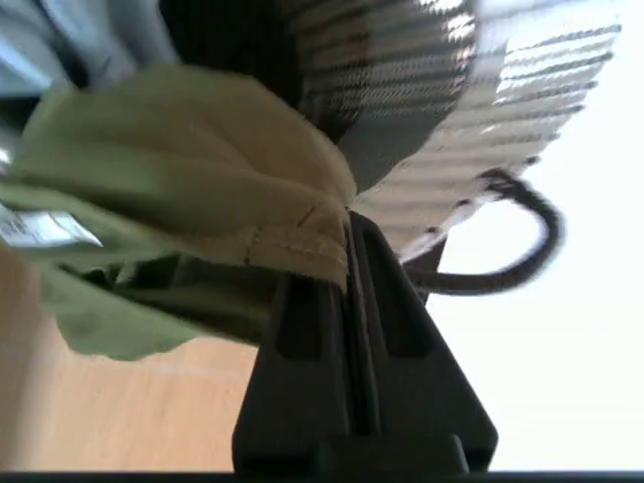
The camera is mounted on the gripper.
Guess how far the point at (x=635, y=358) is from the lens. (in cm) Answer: 58.1 centimeters
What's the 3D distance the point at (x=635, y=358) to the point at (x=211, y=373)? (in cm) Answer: 62.8 centimeters
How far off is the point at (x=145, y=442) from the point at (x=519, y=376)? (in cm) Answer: 61.6 centimeters
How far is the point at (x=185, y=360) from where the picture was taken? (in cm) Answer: 72.4 centimeters
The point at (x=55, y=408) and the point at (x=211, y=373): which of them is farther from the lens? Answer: the point at (x=211, y=373)
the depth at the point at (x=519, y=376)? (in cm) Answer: 69.1 centimeters
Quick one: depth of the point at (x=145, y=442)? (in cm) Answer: 71.0 centimeters
